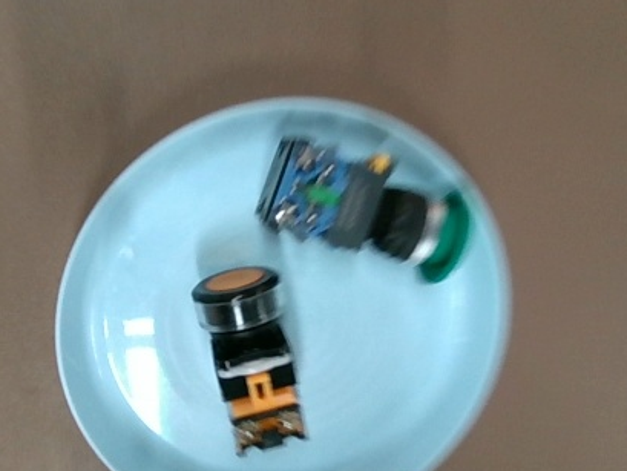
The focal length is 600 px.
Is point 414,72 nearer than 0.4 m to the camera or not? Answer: yes
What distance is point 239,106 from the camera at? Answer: 0.235 m
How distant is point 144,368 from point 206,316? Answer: 0.047 m
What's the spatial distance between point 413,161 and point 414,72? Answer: 0.038 m
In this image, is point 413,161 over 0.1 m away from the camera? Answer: yes
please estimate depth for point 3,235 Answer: 0.223 m
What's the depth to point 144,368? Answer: 0.245 m
